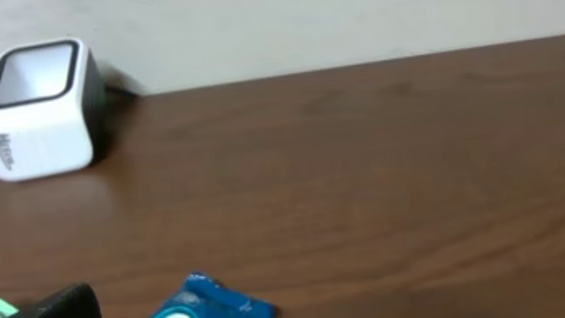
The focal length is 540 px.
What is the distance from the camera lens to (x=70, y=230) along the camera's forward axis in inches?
17.15

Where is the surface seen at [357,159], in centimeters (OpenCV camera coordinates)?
(6.3, 0.0, 44.4)

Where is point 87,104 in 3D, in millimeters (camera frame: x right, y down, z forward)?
(-170, -50, 511)

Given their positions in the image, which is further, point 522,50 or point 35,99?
point 522,50

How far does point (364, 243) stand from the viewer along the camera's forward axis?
35.6 cm

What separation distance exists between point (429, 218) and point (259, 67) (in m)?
0.310

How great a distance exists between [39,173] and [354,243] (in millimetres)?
296

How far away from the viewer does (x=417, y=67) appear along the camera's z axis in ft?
1.883

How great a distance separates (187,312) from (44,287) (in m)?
0.142

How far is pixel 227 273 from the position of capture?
359mm

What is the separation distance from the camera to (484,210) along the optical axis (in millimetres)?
358

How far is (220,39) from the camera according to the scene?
1.939ft

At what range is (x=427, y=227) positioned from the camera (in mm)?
356

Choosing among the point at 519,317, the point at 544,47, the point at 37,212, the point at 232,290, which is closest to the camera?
the point at 519,317

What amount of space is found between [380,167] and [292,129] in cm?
11.1

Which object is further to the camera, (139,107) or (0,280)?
(139,107)

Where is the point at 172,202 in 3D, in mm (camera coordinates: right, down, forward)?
(-83, 33, 442)

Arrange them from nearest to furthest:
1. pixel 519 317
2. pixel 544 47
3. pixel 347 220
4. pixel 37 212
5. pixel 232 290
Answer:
pixel 519 317, pixel 232 290, pixel 347 220, pixel 37 212, pixel 544 47

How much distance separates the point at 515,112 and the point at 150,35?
379 mm

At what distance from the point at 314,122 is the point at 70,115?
206 mm

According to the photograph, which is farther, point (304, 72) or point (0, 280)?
point (304, 72)

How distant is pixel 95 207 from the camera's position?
0.456m

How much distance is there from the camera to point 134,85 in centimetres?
62.2
